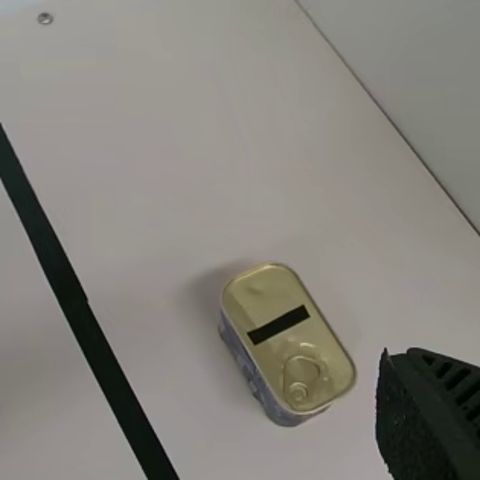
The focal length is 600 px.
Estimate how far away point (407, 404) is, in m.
0.099
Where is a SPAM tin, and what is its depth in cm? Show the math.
Location: (268, 293)
Endpoints: (238, 274), (323, 410)
Size in pixels = sqrt((323 - 238)^2 + (410 - 274)^2) = 160 px
Real size ≈ 10.3 cm
Depth = focal length * real size / size in pixels = 600 * 10.3 / 160 = 38.6 cm
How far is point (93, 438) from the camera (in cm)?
38.9
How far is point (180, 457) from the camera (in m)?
0.389
